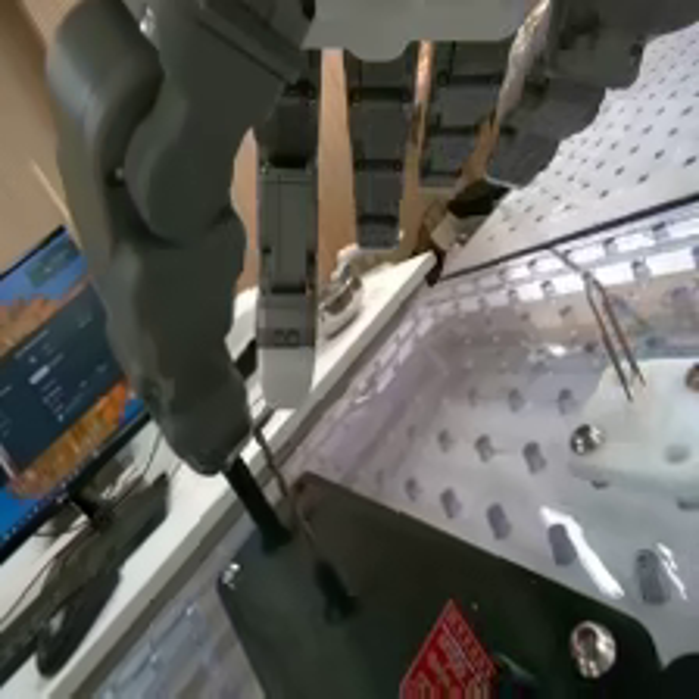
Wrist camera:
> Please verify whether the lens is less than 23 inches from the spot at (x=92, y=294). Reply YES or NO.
NO.
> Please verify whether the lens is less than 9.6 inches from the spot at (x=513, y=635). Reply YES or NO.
YES.
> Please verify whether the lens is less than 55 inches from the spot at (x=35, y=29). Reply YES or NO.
NO.
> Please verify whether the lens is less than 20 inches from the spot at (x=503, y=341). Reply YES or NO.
YES.
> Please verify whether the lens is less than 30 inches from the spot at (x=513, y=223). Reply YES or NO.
YES.
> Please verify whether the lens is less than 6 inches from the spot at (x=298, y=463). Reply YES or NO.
NO.
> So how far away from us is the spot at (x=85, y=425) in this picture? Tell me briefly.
Somewhere near 31.6 inches.
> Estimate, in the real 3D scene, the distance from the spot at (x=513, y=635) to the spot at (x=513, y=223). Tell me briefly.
It comes to 11.9 inches.
